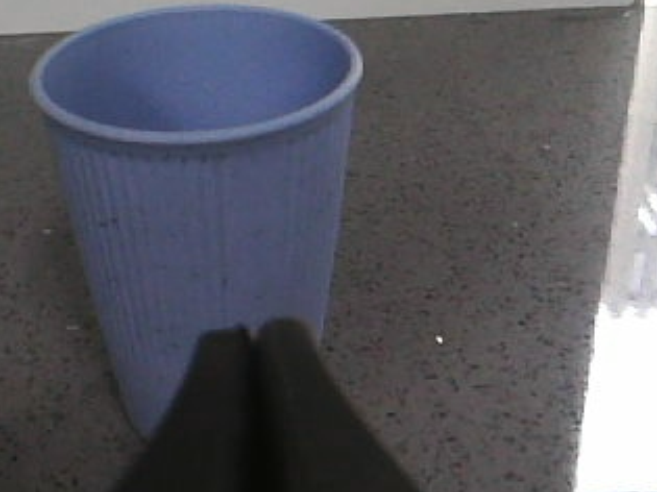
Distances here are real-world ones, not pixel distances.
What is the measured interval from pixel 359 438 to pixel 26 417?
0.750 ft

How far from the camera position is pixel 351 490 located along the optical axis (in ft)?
0.27

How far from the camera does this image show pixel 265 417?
0.09 m

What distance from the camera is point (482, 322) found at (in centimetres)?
33.7

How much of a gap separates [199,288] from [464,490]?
9.2 cm

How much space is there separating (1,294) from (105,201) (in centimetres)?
13.2

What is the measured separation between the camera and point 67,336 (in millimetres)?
329

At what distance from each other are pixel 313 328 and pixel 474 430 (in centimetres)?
5.6

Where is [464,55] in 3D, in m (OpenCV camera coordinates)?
(0.067, -0.095, 0.505)

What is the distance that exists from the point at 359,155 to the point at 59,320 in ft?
0.49

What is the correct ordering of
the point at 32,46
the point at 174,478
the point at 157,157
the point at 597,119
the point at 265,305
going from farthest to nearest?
the point at 32,46 > the point at 597,119 > the point at 265,305 > the point at 157,157 > the point at 174,478

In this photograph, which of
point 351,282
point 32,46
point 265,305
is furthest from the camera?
point 32,46

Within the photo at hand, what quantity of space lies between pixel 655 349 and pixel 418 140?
148mm

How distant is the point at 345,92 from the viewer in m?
0.23

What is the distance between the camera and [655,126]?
44.9 centimetres

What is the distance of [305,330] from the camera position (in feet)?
0.37

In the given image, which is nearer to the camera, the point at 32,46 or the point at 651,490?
the point at 651,490

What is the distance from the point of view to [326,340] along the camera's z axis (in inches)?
12.91

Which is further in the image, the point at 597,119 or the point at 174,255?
the point at 597,119

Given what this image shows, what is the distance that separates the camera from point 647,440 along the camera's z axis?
0.29 m

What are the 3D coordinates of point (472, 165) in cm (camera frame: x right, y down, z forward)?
(5.9, -3.3, 42.0)

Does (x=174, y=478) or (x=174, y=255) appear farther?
(x=174, y=255)

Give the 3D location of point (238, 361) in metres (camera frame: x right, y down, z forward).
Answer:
(-0.009, 0.012, 0.104)
